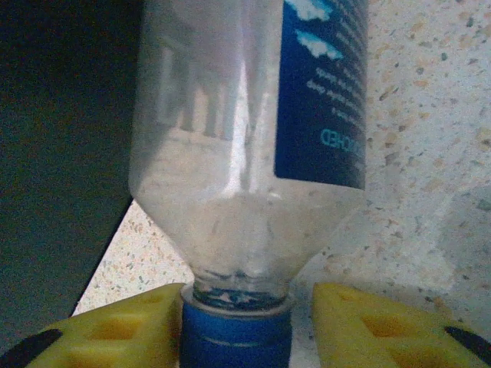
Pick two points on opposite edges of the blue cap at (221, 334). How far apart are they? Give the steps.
Actual size ≈ 2.7 cm
Edge pixels: (181, 332), (291, 338)
Size in the image = sqrt((291 - 181)^2 + (338 - 332)^2) = 110 px
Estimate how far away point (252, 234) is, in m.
0.061
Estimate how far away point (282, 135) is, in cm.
5.8
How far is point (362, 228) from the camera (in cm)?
9.1
